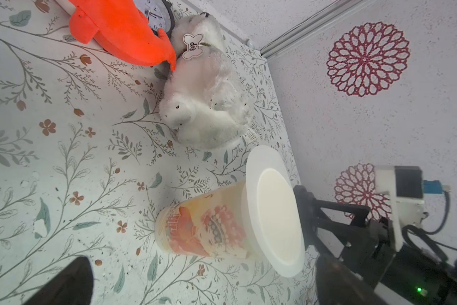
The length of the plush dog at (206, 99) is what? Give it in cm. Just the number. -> 20.6
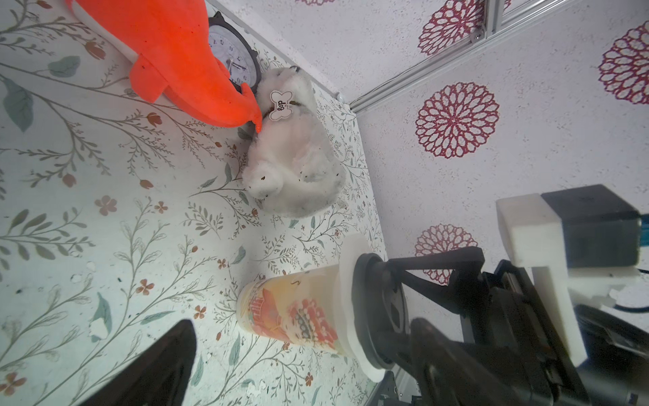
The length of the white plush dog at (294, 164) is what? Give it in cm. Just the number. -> 20.0
